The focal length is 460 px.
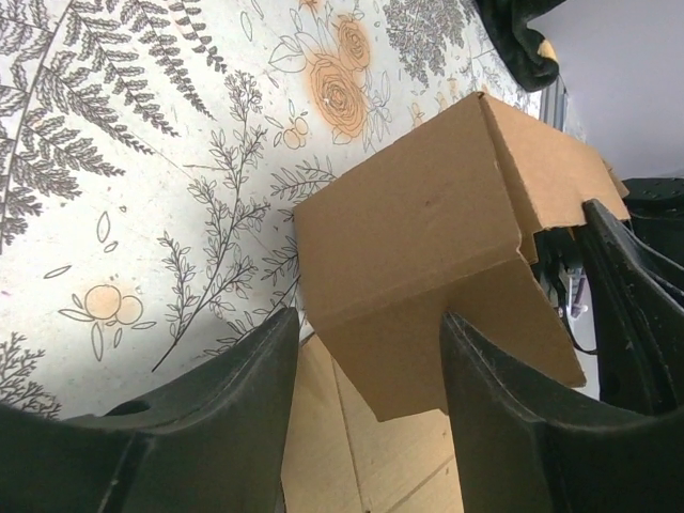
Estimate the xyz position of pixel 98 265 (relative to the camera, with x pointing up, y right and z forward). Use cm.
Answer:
(-0.3, -7.0, 13.8)

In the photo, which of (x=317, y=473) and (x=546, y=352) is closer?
(x=546, y=352)

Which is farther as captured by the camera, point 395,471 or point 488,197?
point 395,471

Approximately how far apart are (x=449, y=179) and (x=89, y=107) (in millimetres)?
112

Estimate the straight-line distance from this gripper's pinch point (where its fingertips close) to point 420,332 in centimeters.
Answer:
1.8

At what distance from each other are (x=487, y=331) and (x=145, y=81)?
0.460 ft

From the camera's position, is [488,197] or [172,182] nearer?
[488,197]

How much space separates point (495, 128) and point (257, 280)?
10.1 cm

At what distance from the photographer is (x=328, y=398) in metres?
0.194

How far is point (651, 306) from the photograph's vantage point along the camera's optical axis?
152mm

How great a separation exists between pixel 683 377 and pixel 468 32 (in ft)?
1.142

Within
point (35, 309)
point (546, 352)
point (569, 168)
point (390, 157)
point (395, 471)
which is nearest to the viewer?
point (35, 309)

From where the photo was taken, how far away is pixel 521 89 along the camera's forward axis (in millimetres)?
480

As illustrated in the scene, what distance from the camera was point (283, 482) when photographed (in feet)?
0.556

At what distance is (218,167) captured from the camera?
0.174 metres

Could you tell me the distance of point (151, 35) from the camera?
0.163 meters

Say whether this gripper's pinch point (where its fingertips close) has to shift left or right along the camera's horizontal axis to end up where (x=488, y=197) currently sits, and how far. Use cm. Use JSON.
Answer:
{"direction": "right", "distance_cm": 3.4}

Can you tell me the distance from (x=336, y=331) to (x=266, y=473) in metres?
0.063

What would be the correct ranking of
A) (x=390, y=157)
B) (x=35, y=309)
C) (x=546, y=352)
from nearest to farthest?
(x=35, y=309) → (x=546, y=352) → (x=390, y=157)

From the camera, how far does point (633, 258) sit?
0.554 ft

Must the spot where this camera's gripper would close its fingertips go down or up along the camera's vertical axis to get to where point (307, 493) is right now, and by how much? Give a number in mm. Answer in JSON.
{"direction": "down", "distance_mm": 71}

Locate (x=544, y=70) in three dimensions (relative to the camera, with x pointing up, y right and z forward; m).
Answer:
(0.192, 0.208, 0.455)

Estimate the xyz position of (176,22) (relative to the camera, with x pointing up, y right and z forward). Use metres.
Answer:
(0.085, -0.059, 0.171)

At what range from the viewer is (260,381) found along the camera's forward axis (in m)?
0.096

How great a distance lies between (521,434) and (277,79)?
0.605 ft

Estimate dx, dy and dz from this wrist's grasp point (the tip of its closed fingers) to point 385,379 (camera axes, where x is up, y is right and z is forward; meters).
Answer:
(-0.027, 0.007, 0.025)

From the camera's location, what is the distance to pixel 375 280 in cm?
15.1
